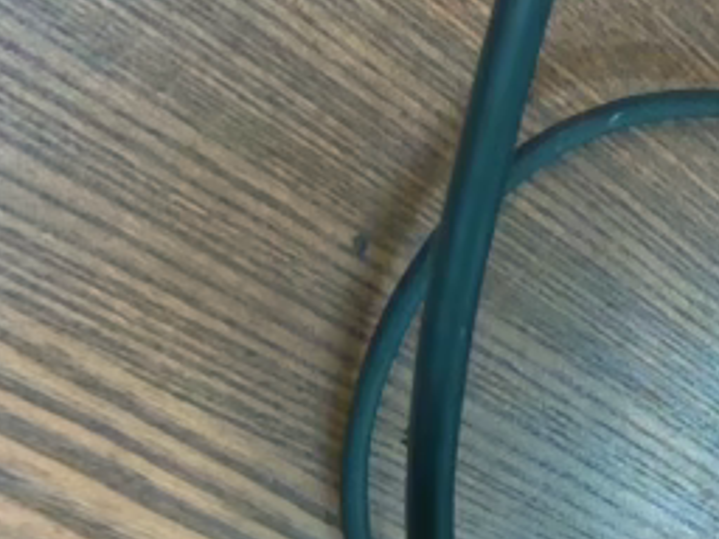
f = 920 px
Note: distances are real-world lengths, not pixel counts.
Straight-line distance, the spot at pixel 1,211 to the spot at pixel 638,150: 8.7 centimetres.
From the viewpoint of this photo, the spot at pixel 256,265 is 12.4 centimetres away.
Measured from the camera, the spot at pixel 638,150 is 13.2 centimetres away.
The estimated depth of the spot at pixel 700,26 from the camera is 13.0 centimetres.
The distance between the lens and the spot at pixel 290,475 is 13.2 centimetres.
